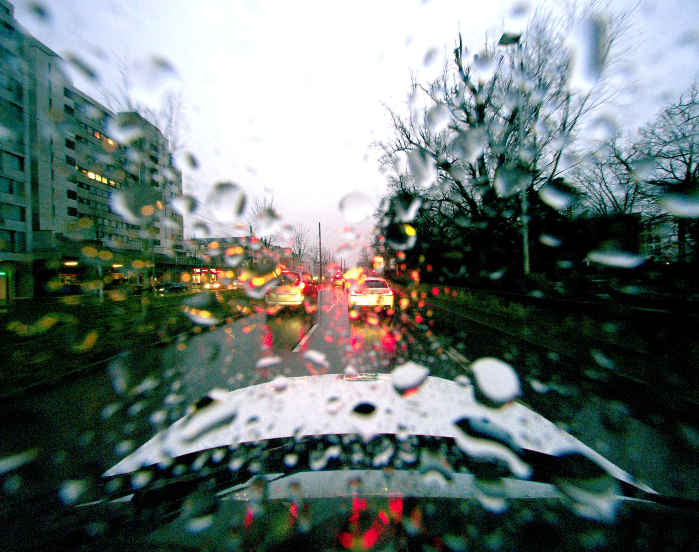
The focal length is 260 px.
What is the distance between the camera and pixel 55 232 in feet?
124

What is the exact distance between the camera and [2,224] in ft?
91.2

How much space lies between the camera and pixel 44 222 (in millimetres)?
39396

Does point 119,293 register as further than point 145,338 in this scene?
Yes

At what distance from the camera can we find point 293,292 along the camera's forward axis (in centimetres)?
1060

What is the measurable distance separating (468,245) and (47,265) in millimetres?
55916

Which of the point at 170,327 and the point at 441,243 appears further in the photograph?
the point at 441,243

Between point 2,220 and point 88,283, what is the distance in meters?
11.7

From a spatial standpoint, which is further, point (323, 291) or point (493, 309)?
point (323, 291)

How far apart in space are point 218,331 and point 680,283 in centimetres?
1164

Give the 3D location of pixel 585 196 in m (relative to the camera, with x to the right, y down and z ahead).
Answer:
(9.66, -3.21, 10.94)

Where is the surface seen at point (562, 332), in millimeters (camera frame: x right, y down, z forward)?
(4767, 1318, 5991)

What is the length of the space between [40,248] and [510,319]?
47815 millimetres

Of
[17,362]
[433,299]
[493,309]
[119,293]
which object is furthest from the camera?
[119,293]

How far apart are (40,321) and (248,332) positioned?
682 centimetres

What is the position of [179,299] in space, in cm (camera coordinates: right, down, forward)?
(-1157, 166, 1730)

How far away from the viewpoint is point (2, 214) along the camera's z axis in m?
27.9

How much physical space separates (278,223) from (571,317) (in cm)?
1513

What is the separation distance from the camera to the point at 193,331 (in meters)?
6.90

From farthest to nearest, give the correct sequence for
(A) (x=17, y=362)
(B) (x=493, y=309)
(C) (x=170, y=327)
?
(B) (x=493, y=309), (C) (x=170, y=327), (A) (x=17, y=362)

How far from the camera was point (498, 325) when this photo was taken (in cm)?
721

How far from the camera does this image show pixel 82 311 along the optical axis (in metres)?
11.7

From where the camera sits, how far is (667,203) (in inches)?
259
